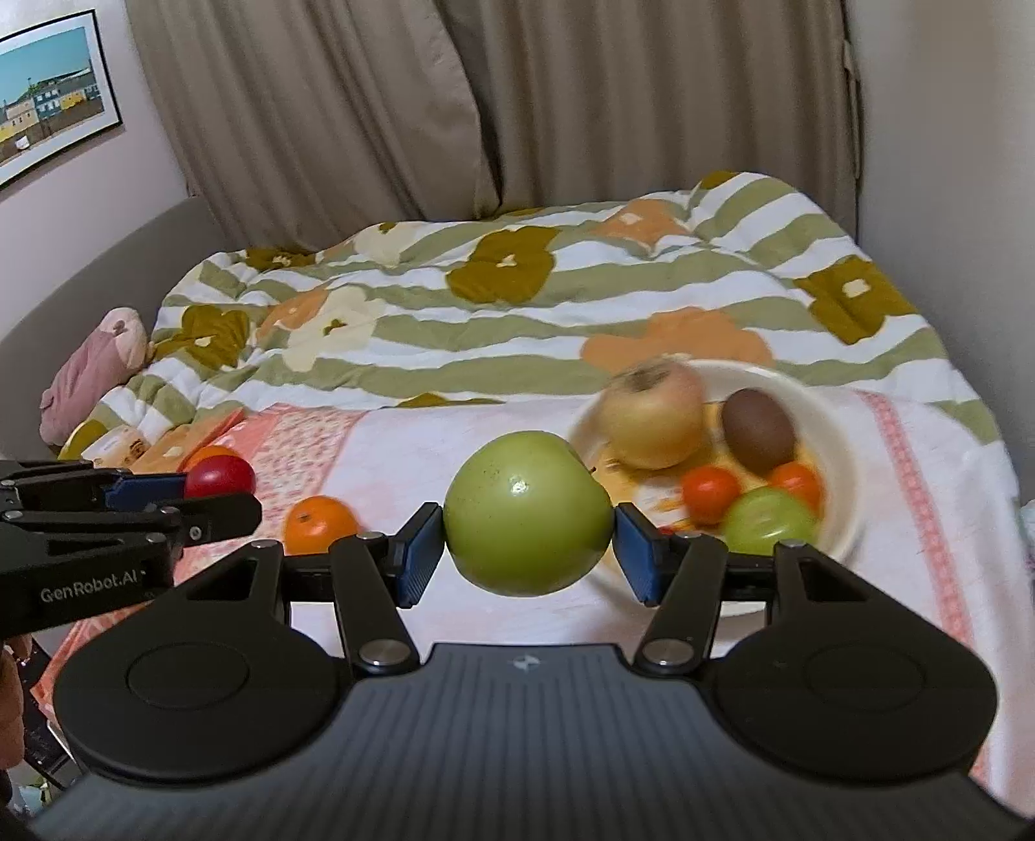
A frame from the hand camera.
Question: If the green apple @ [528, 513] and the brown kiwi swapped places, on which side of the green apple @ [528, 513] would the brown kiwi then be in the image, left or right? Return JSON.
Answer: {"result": "left"}

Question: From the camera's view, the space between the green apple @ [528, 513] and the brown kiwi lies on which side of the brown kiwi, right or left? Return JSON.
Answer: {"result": "left"}

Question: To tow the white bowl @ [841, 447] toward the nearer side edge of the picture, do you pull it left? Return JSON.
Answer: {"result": "no"}

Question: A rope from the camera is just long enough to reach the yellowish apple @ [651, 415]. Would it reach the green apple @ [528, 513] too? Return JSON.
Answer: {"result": "yes"}

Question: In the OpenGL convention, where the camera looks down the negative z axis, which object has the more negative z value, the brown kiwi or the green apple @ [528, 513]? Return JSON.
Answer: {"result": "the brown kiwi"}

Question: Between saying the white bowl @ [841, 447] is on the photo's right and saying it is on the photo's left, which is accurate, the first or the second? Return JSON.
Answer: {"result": "the first"}

